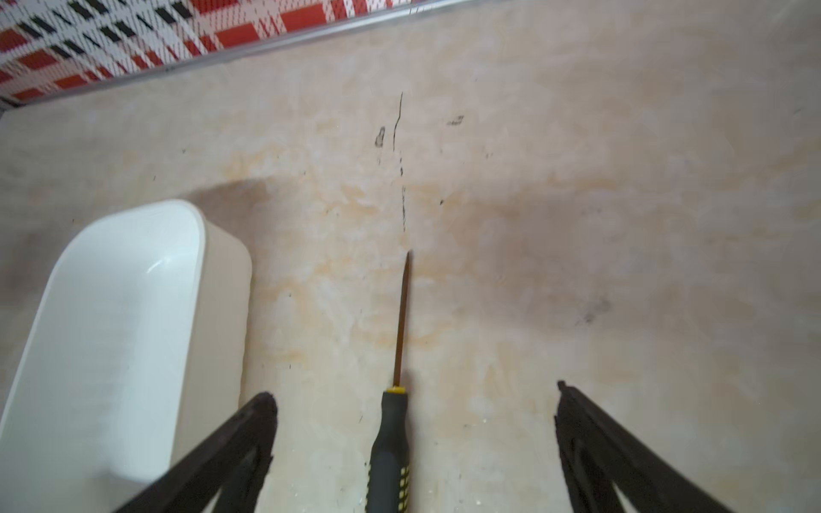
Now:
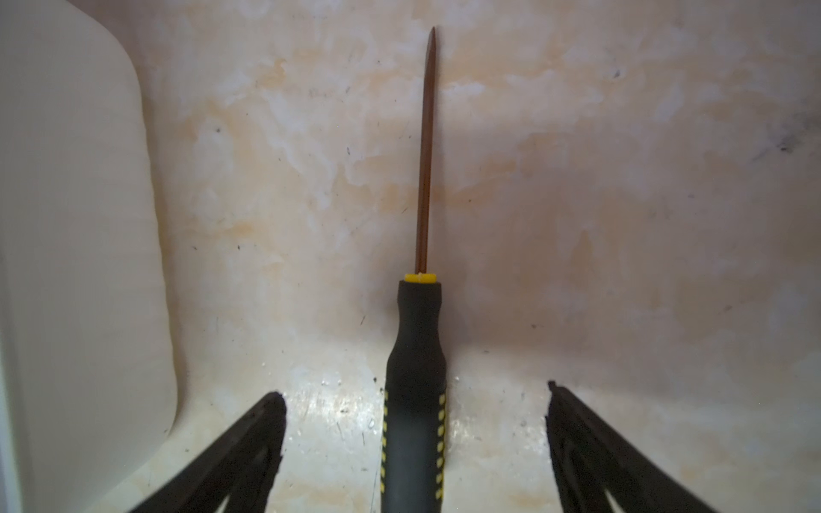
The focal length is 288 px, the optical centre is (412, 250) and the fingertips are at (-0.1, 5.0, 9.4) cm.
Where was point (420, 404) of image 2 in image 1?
[388, 451]
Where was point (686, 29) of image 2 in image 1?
[531, 258]
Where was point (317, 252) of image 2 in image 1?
[337, 372]
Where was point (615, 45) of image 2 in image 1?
[498, 264]
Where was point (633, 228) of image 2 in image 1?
[517, 362]
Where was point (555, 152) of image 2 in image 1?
[472, 318]
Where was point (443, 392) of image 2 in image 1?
[404, 466]
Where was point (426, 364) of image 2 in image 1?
[394, 431]
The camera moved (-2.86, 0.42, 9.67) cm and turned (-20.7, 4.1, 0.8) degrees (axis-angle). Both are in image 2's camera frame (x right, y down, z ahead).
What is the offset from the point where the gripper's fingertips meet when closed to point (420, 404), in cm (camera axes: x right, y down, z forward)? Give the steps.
In image 1: (388, 451)
Lens distortion: small, but non-square pixels can throw off triangulation
Depth ≈ 10.1 cm
Right of the camera ≈ 0.3 cm
Down from the camera ≈ 5.1 cm
Offset = (right, down, depth) - fingertips = (0.3, 5.1, 10.1) - (-0.1, 5.0, 9.4) = (0.4, 0.1, 0.7) cm
Is that point where the fingertips would close? maybe
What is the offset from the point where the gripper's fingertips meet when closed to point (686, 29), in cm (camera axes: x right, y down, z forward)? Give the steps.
In image 1: (531, 258)
Lens distortion: small
With the camera's turn undone = (531, 258) rotated by (20.7, -4.1, -0.8) degrees = (513, 150)
Disparity in x = 513 - 686 = -173 px
Pixels from centre = 513 - 412 = 101 px
Depth = (focal length × move right - pixels from centre × move ahead) / disparity = (288 × (-2.86) - 101 × 9.67) / (-173) = (-823.68 - 976.67) / (-173) = -1800.35 / (-173) = 10.4 cm
Right of the camera ≈ 9.9 cm
Down from the camera ≈ -7.5 cm
Offset = (right, down, depth) - fingertips = (9.9, -7.5, 10.4) - (-0.1, 5.0, 9.4) = (10.0, -12.5, 1.0) cm
Is that point where the fingertips would close? no
